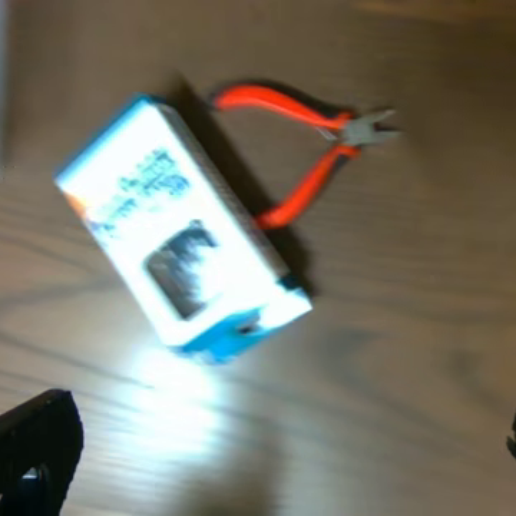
Which horizontal and vertical shift centers the end effector on the pliers?
1. right 1.4 inches / down 1.1 inches 2. left 1.4 inches / down 1.1 inches 3. left 1.4 inches / up 1.1 inches 4. right 1.4 inches / up 1.1 inches
4
how far in front of the tool tip is the pliers, along the approach
1. 13.7 inches 2. 7.5 inches
2
